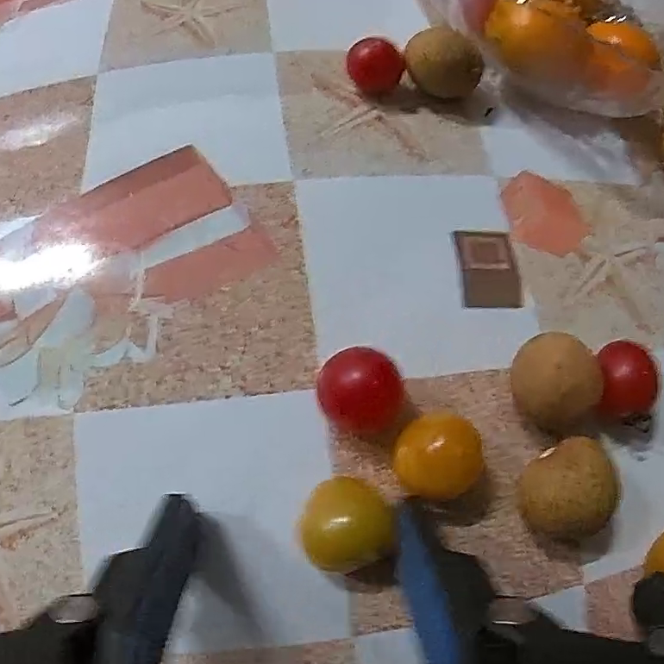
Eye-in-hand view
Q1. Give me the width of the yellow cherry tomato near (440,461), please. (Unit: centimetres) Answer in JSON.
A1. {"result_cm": 2.1}

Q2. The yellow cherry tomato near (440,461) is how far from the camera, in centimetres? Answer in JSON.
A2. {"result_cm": 11.6}

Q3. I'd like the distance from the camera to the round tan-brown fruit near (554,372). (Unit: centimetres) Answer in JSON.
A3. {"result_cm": 11.8}

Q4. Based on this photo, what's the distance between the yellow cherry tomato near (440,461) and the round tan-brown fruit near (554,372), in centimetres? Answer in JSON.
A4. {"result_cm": 3.6}

